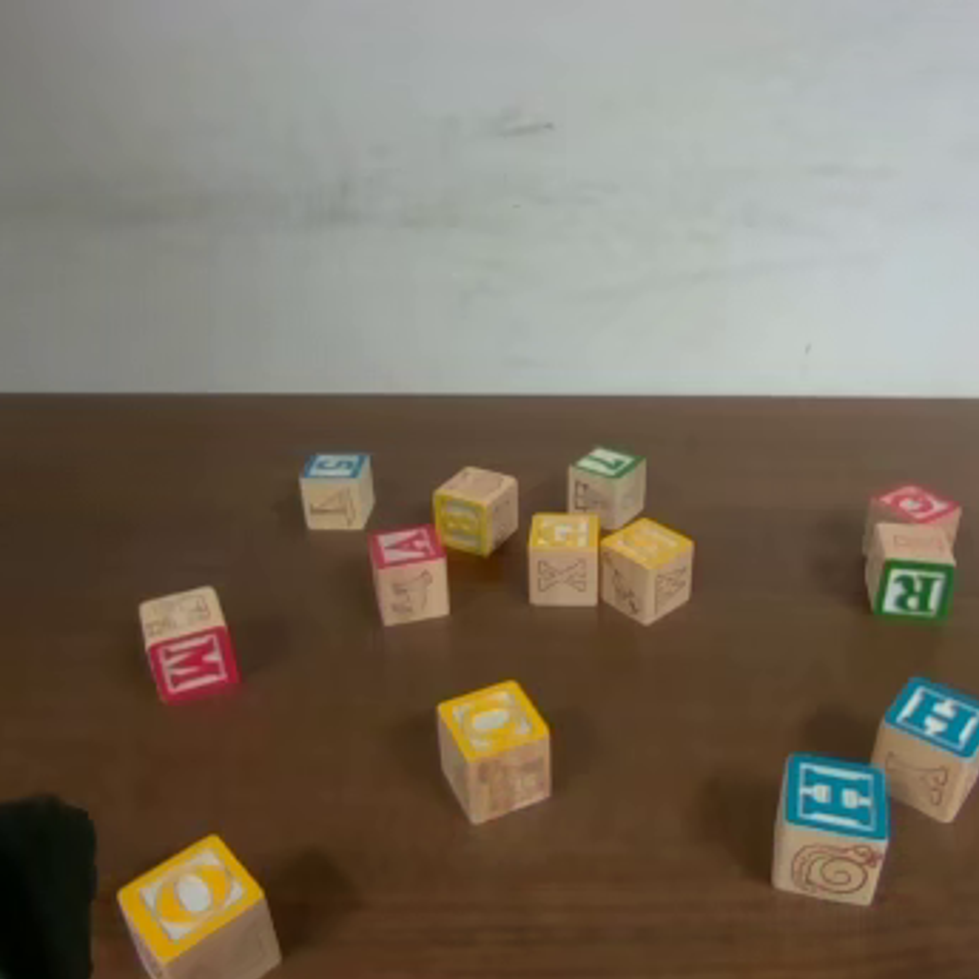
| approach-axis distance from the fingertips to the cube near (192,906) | 11 cm |
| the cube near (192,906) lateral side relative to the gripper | left |
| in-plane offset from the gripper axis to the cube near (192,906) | 10 cm to the left, 14 cm down |
